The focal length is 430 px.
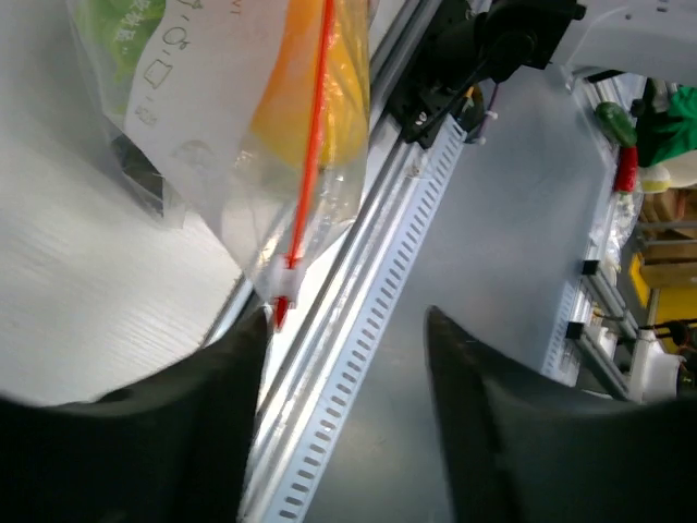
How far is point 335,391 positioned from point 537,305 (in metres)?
0.387

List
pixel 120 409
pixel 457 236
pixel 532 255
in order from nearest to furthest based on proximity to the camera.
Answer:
pixel 120 409 → pixel 457 236 → pixel 532 255

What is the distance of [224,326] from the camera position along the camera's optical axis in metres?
0.314

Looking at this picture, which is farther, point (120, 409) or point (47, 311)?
point (47, 311)

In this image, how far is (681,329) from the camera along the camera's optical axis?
238.5 centimetres

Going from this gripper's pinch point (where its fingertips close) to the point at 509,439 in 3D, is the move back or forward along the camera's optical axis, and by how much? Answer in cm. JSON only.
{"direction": "back", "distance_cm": 8.0}

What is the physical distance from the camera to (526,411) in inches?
2.47

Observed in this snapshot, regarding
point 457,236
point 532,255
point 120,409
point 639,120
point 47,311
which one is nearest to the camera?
point 120,409

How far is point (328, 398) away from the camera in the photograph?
1.231ft

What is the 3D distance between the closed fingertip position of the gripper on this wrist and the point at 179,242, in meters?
0.188

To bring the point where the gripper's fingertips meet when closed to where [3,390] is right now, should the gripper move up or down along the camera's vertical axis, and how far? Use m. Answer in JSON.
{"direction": "down", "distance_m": 0.051}

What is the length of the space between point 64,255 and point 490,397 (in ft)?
0.856

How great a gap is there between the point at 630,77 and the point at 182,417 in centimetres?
111.4

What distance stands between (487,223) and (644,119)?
955 mm

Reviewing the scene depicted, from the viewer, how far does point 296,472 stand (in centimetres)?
35.3

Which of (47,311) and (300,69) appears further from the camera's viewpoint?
(47,311)

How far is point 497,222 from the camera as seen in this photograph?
559mm

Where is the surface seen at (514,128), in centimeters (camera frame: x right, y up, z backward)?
(22.6, 19.1, -59.0)

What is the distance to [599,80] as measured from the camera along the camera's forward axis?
75.5 centimetres

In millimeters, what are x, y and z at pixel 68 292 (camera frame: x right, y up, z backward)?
(-168, -16, -249)

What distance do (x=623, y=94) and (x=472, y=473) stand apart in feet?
3.342

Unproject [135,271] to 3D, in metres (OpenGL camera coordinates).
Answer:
(-0.140, -0.005, -0.274)

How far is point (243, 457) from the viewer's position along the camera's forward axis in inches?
4.32

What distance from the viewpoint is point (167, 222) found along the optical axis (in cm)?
28.7

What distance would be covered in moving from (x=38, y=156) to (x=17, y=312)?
0.291 ft

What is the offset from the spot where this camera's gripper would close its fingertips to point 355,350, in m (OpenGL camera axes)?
(0.005, -0.062, -0.247)

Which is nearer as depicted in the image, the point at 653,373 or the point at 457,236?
the point at 457,236
